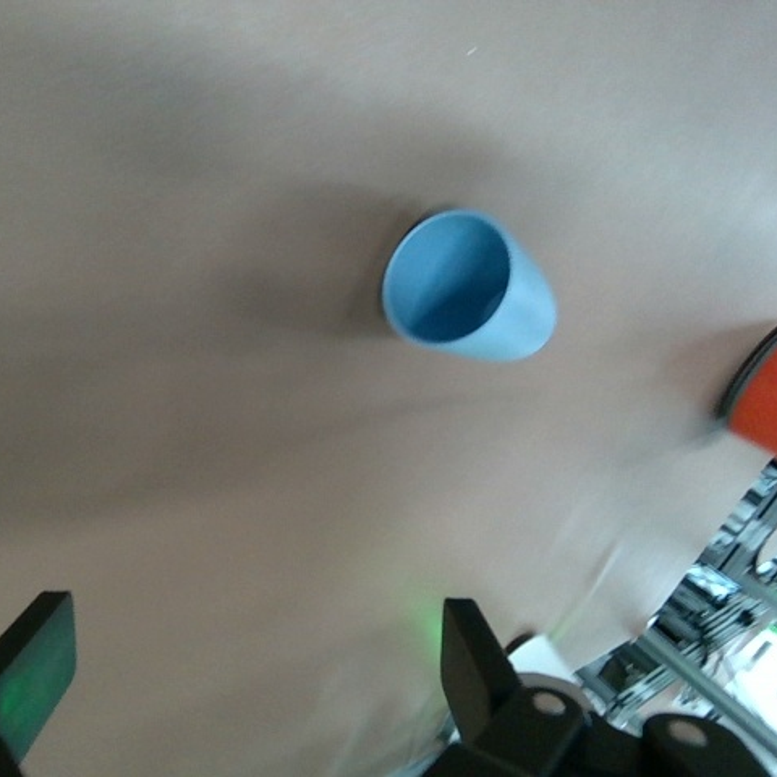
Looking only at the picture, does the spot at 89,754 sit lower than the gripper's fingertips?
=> yes
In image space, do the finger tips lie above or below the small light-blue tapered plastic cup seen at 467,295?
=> below
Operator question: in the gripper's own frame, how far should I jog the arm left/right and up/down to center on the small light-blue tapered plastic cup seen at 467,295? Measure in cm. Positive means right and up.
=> +11, +10
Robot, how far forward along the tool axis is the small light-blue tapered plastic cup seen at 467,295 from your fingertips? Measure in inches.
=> 9
